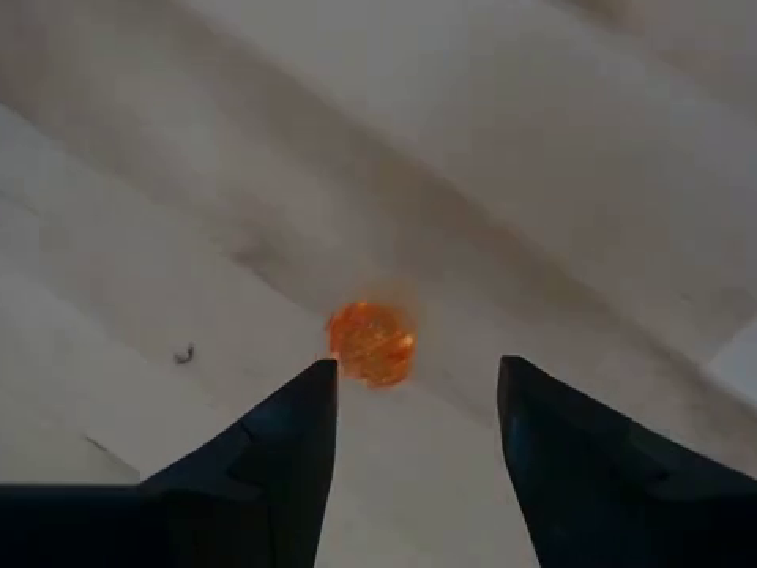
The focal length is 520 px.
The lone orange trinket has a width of 0.023m.
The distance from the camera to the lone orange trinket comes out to 0.136m.
